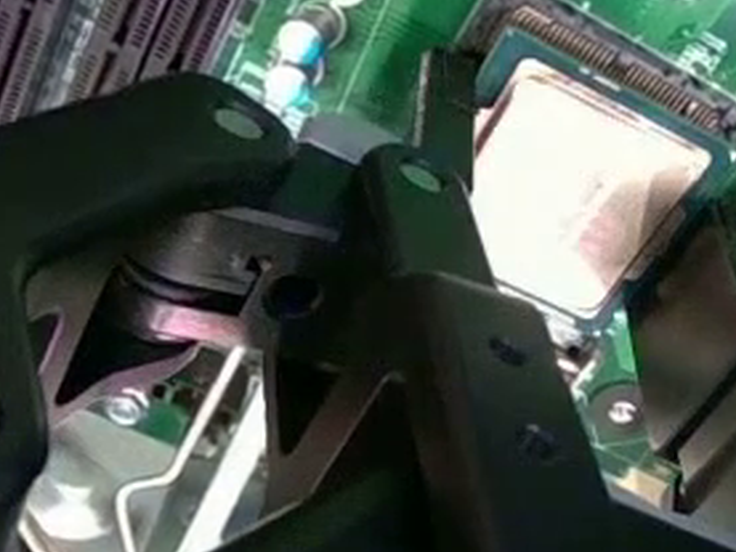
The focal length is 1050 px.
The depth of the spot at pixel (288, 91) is 0.146 m.
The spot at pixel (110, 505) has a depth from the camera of 0.215 m.
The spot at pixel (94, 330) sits 0.107 m from the camera.
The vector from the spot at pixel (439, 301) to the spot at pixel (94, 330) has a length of 0.037 m.
